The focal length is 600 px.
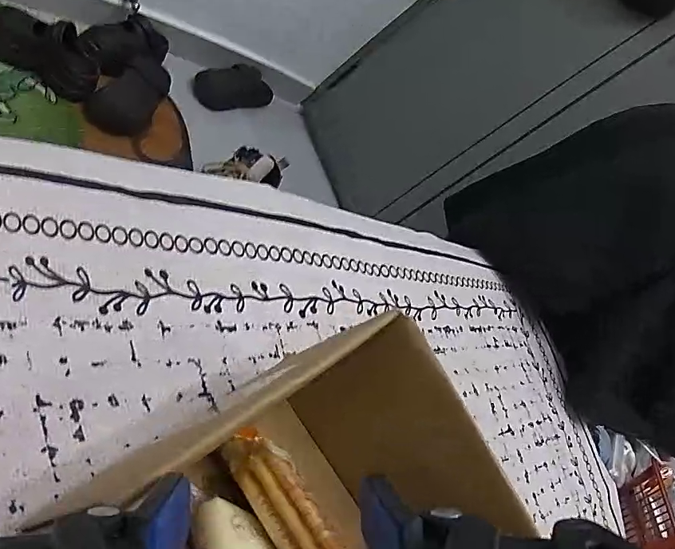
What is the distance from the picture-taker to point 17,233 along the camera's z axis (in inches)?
9.78

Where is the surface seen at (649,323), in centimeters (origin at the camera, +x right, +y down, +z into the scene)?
(34.9, 4.5, 59.4)

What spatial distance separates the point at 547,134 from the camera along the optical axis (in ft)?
3.887

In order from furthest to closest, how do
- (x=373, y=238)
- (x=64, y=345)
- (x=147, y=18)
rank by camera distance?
(x=147, y=18) → (x=373, y=238) → (x=64, y=345)

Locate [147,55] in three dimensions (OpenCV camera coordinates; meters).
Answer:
(-0.374, -0.455, 1.108)

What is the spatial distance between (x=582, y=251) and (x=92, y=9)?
103.6 centimetres

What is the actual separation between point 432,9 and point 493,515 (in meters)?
1.394

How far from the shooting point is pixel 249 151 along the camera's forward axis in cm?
105.6

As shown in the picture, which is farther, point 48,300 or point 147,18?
point 147,18

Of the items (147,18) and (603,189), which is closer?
(603,189)

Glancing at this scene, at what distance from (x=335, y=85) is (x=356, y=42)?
139 mm

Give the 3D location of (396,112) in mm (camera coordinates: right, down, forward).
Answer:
(151, -402, 1435)

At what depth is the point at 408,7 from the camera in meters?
1.435

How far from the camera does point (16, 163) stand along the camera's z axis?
0.266 metres

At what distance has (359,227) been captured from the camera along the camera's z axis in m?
0.489

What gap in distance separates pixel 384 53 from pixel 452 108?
0.282 meters

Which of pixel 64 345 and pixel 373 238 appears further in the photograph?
pixel 373 238

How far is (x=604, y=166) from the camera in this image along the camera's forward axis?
2.152 feet

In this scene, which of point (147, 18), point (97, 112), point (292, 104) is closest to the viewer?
point (97, 112)

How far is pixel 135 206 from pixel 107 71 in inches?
33.83

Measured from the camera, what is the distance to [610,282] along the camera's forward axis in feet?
1.946

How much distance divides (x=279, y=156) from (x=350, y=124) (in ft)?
0.761

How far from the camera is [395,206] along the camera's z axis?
1.401 metres
